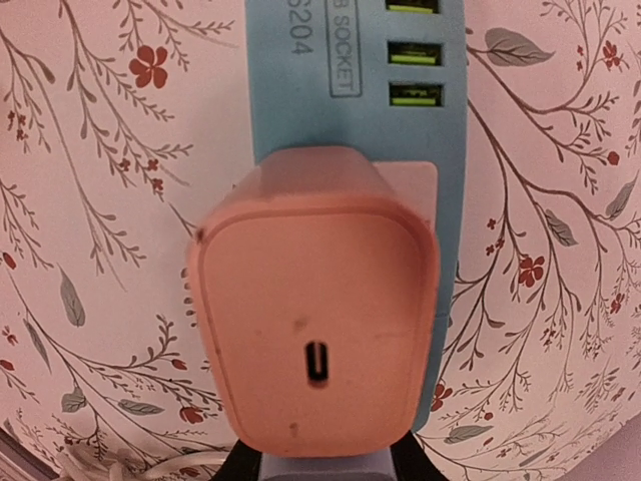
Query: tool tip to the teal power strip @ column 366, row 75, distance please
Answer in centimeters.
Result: About 9.2 cm
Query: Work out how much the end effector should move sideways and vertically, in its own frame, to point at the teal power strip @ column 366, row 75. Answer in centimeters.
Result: 0.8 cm to the right and 9.0 cm up
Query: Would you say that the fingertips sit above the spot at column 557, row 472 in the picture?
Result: Yes
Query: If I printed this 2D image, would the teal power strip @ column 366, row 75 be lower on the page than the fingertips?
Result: No
